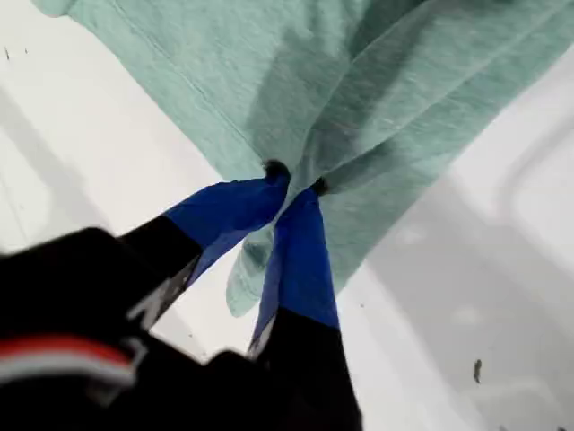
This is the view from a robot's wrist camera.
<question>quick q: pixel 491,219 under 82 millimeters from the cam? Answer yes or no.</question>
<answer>no</answer>
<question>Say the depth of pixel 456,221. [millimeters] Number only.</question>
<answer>155</answer>
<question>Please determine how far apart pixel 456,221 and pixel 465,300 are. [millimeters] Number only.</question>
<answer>33</answer>
